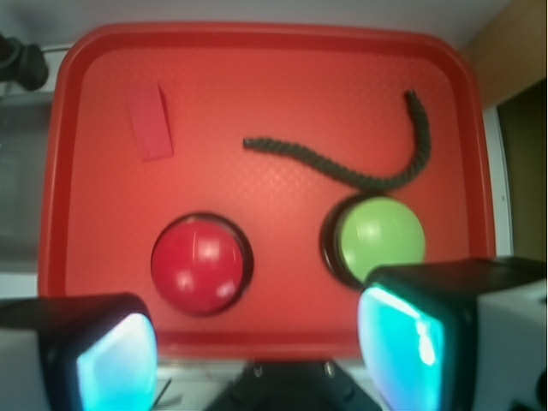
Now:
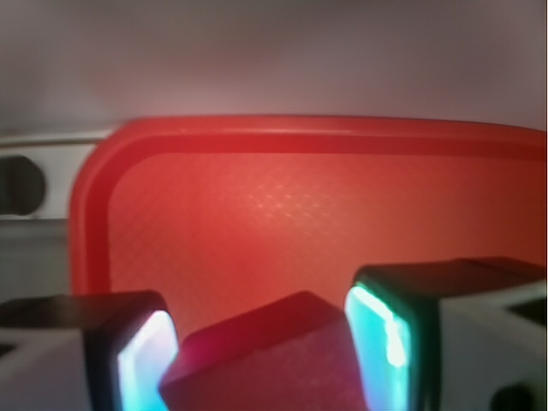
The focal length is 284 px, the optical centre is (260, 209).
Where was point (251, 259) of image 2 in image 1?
[178, 108]
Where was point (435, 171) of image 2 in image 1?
[311, 59]
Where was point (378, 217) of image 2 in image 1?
[268, 85]
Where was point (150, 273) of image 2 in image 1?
[111, 114]
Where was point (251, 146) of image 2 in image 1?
[183, 38]
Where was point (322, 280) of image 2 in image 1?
[226, 124]
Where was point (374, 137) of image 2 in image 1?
[263, 32]
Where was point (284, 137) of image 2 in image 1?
[204, 31]
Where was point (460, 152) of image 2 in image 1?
[330, 47]
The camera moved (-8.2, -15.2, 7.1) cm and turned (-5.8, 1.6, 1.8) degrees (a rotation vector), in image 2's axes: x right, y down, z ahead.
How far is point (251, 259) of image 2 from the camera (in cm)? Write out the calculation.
Match in image 1: (178, 108)
Lens distortion: small
With the camera's turn undone = (178, 108) rotated by (5.8, -1.6, -1.8) degrees = (162, 76)
Disparity in y = 76 - 259 = -183 px
Pixels from centre = 76 - 209 = -133 px
Depth = (focal length * move down - pixels from centre * move ahead) / disparity = (284 * (-15.2) - (-133) * 7.1) / (-183) = (-4316.8 - (-944.3)) / (-183) = -3372.5 / (-183) = 18.4 cm
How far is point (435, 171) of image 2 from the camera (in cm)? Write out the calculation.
Match in image 1: (311, 59)
Lens distortion: too large to triangulate
Depth ~ 19.0 cm
